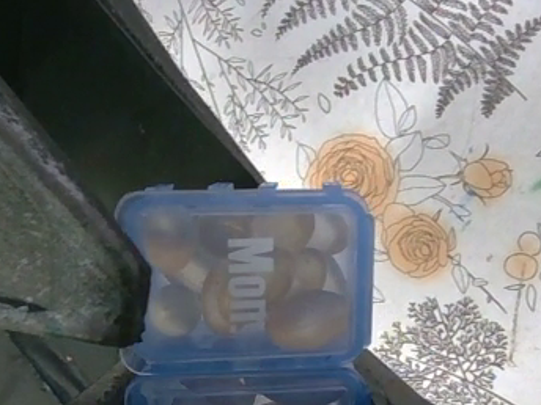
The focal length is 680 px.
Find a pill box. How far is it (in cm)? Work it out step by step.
Position in the image: (258, 255)
Endpoints: (244, 191), (249, 370)
Apparent span = √((249 - 244)² + (370 - 191)²) = 179 px
Real span ≈ 3.0 cm
Distance from the camera = focal length × real span / apparent span = 680 × 3.0 / 179 = 11.4 cm
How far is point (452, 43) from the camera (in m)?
0.279
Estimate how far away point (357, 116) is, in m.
0.297
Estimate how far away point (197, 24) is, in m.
0.320
